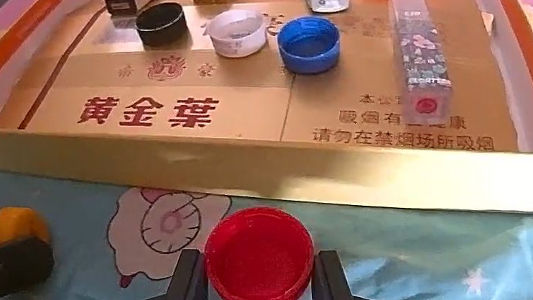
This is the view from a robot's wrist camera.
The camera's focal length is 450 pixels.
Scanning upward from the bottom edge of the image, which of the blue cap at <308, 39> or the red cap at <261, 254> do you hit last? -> the blue cap
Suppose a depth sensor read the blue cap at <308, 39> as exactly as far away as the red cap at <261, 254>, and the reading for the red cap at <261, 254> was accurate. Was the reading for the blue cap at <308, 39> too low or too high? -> too low
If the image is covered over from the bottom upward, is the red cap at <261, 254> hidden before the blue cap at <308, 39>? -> yes
